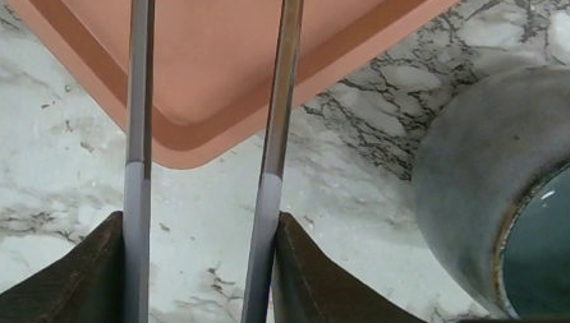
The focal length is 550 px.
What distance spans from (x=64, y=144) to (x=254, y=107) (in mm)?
97

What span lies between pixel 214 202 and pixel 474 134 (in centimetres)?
12.1

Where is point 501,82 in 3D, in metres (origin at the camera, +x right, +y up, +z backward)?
(0.081, 0.030, -0.217)

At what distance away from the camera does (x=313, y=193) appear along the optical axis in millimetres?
266

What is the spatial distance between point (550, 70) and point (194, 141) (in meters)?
0.136

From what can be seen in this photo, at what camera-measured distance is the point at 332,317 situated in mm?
81

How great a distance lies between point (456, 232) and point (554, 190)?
9.0cm

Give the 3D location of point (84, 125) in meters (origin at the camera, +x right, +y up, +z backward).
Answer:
(-0.091, 0.016, -0.244)

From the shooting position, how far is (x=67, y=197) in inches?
10.07

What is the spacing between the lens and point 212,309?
0.934 feet

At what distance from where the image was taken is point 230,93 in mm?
227

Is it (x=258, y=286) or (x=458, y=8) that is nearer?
(x=258, y=286)

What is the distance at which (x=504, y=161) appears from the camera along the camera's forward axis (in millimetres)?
185

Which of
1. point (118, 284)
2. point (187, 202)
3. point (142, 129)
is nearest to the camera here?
point (118, 284)

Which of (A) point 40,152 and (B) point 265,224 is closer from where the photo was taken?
(B) point 265,224

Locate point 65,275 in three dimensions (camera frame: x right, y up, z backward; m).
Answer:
(-0.039, -0.020, -0.096)

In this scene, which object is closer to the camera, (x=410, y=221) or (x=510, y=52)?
(x=510, y=52)

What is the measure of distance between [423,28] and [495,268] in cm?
10.8

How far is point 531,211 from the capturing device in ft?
0.871

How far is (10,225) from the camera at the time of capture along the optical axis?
258 mm

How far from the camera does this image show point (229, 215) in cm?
26.6

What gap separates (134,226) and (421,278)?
19.7 cm

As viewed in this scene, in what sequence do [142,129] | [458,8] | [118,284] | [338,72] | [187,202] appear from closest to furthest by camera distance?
[118,284] → [142,129] → [338,72] → [458,8] → [187,202]
